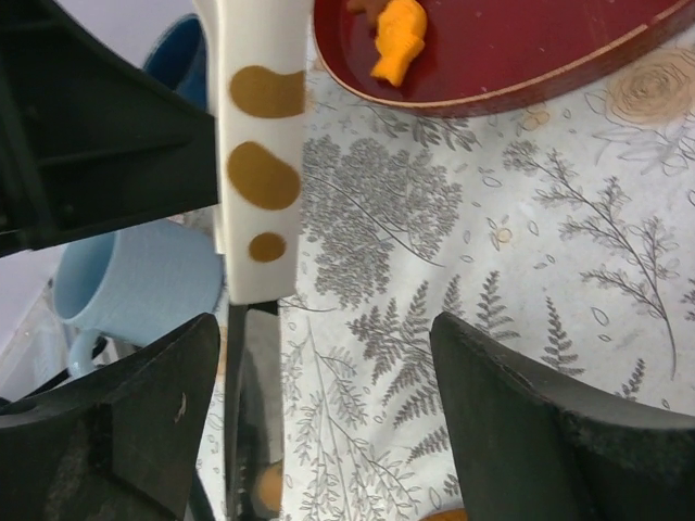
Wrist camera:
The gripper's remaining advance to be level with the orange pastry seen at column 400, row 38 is 0.219 metres.
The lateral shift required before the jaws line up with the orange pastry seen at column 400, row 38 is 0.047 metres to the right.
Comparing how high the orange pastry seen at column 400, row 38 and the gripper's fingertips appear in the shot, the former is higher.
